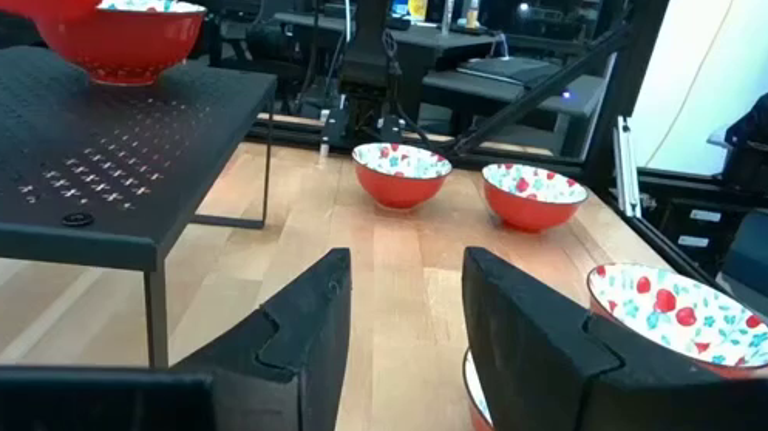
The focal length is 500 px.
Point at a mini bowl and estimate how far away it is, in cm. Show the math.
Location: (532, 209)
Endpoints: (485, 189), (577, 209)
Span in pixels = √((577 − 485)² + (209 − 189)²) = 94 px
Real span ≈ 9.9 cm
Depth = focal length × real span / span in pixels = 500 × 9.9 / 94 = 52.7 cm
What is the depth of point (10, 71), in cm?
35.2
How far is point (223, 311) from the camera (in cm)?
37.9
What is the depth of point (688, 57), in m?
0.713
